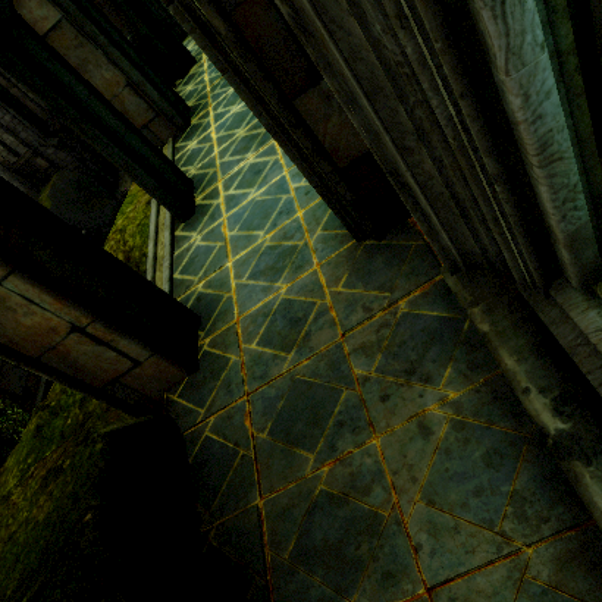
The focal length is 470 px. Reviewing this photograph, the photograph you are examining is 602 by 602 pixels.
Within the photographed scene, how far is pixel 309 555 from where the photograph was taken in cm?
307

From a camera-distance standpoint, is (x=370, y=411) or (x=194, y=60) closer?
(x=370, y=411)

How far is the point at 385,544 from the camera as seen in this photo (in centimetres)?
282

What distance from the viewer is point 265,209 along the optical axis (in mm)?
5759

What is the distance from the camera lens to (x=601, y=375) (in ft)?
7.08

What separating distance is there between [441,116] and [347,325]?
90.6 inches

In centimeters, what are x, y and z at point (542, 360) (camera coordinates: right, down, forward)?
(132, 33, 249)

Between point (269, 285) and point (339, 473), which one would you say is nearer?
point (339, 473)

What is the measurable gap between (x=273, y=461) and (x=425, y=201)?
7.42ft

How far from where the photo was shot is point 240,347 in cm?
462

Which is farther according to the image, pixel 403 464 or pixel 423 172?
pixel 403 464

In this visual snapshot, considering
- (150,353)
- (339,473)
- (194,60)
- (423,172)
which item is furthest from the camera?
(194,60)

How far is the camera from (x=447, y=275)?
3188 millimetres

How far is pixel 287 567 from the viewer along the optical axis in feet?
10.2

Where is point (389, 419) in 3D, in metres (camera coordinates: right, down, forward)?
(0.63, 0.82, 3.24)

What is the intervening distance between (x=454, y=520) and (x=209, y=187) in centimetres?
571

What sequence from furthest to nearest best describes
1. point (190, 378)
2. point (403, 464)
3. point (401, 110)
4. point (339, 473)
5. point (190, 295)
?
point (190, 295), point (190, 378), point (339, 473), point (403, 464), point (401, 110)

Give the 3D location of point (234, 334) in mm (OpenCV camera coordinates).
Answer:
(-660, 335, 4775)

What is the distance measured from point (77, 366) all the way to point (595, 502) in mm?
4139

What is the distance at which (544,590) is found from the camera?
7.39 ft

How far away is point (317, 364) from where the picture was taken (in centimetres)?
391

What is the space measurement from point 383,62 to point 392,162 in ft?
1.85

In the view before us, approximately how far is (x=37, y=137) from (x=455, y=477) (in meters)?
31.0
